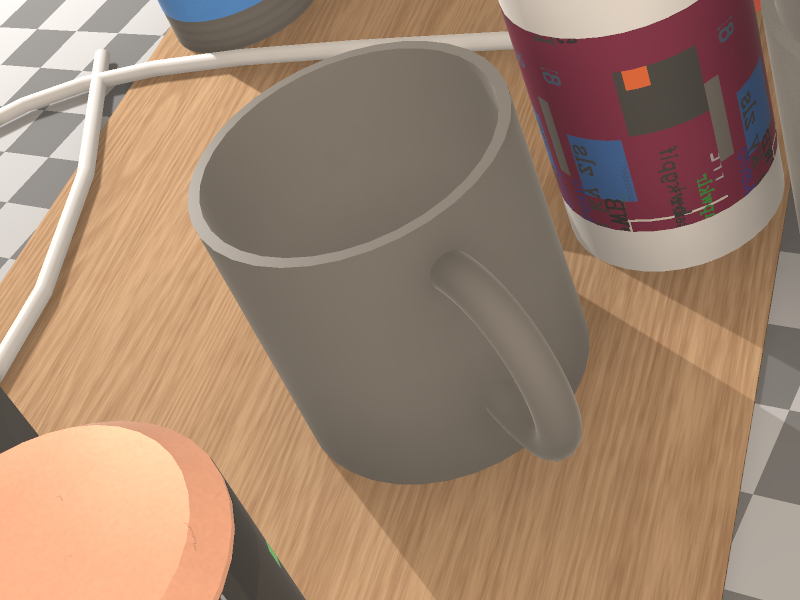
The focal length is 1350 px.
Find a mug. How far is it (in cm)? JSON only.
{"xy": [394, 292], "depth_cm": 29.4}
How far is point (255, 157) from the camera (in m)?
0.34
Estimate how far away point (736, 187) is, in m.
0.35
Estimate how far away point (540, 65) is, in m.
0.33
